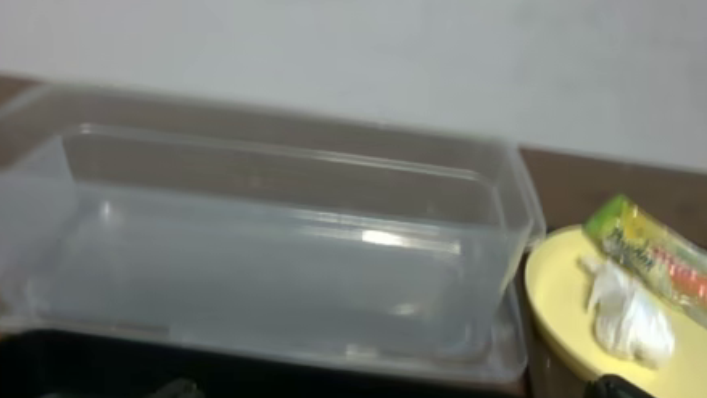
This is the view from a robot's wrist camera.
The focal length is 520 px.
What's the range from the camera to pixel (55, 297)? [cm] Answer: 31.9 cm.
Which is closer to the camera if you compare pixel (345, 382) and pixel (116, 91)? Answer: I'd say pixel (345, 382).
Compared with pixel (258, 242), is pixel (569, 165) farther from the camera? Answer: Yes
What distance is pixel (664, 348) from the camera at? [cm] Answer: I'd say 30.2 cm.
What distance is pixel (234, 395) from the camera at? [cm] Answer: I'd say 26.2 cm.
